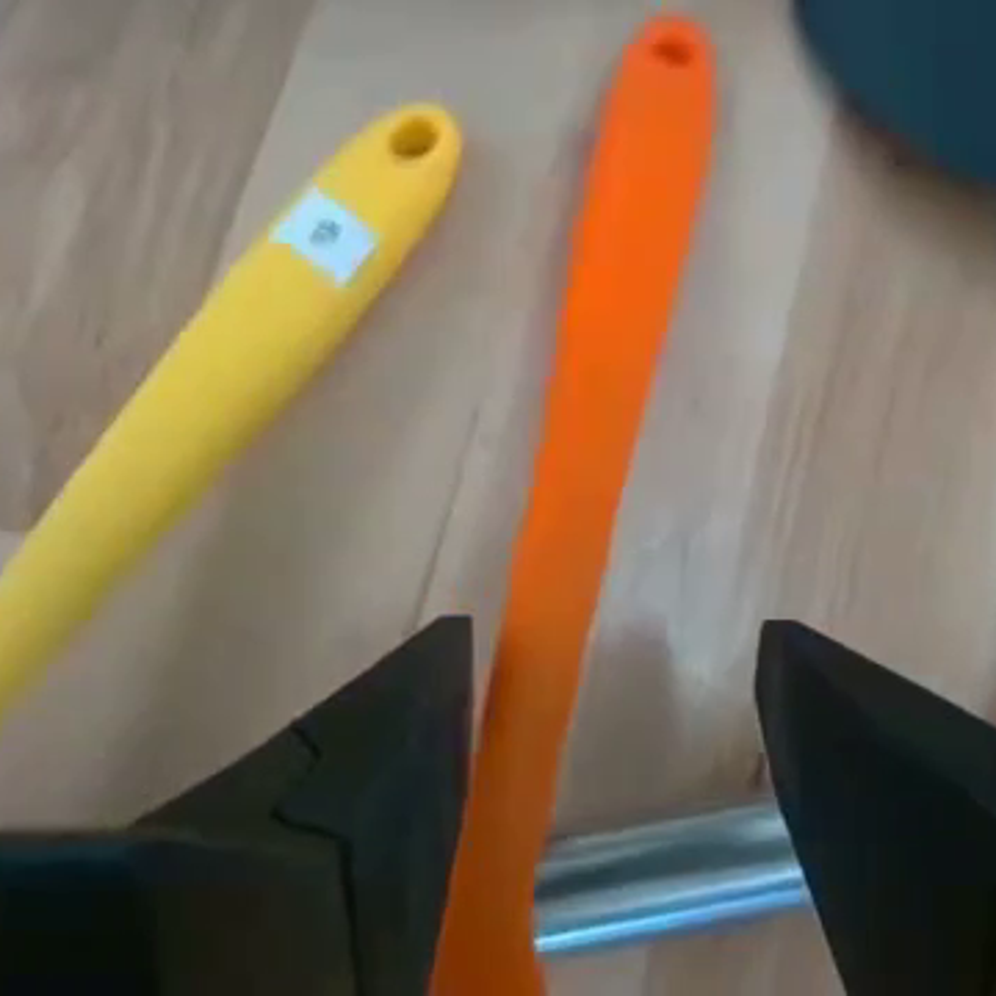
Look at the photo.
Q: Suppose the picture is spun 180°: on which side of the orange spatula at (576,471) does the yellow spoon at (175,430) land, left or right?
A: Right.
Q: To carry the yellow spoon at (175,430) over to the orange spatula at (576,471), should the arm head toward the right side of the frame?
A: Yes.
